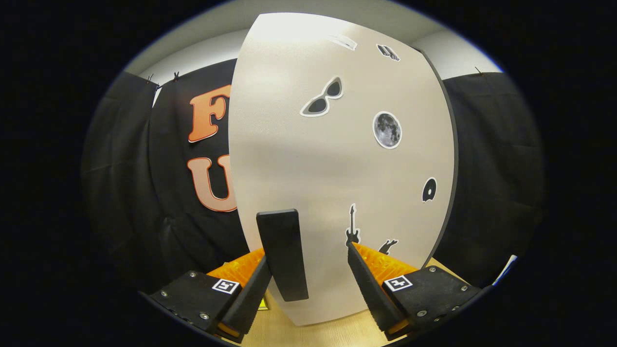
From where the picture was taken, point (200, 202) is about 633 mm away.
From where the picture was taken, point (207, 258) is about 691 mm away.
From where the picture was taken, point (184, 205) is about 623 mm away.
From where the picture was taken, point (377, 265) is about 94 mm away.
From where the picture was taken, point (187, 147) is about 583 mm away.
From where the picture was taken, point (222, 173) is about 625 mm away.
